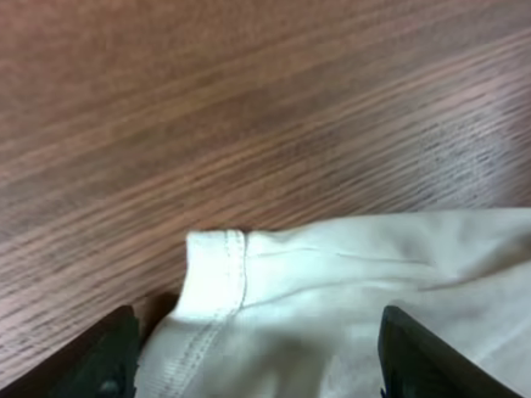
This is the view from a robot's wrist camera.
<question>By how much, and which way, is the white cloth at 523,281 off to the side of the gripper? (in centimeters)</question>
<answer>right 8.4 centimeters</answer>
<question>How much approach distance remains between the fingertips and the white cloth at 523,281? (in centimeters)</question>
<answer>around 2.9 centimeters</answer>
